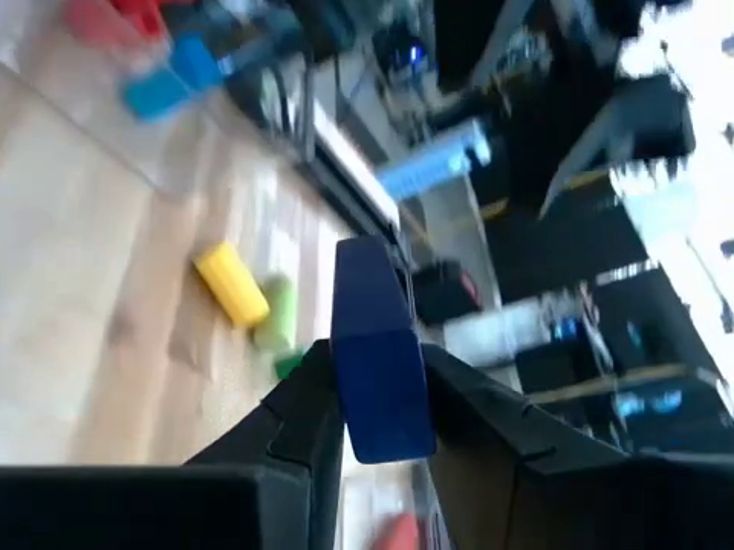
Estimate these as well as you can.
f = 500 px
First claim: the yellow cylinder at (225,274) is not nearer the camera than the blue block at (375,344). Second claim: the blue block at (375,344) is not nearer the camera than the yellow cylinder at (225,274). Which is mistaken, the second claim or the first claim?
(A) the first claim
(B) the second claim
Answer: B
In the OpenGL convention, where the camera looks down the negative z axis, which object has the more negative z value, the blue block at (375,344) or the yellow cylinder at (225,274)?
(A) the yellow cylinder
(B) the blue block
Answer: A
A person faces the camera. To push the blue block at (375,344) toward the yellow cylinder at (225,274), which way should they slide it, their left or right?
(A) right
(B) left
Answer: A
